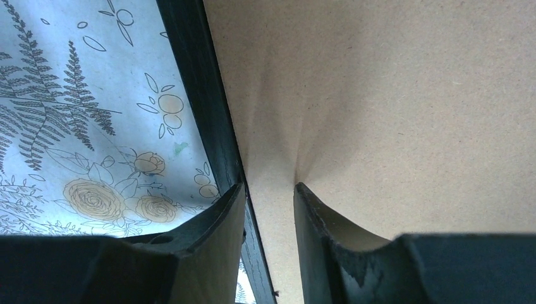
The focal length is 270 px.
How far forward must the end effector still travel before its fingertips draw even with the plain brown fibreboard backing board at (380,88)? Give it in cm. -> Approx. 1.6 cm.
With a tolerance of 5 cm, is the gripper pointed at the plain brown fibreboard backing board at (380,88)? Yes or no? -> No.
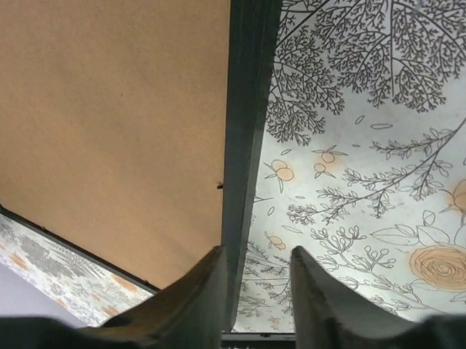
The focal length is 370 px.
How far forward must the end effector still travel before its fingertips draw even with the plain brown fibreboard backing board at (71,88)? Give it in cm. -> Approx. 11.7 cm.
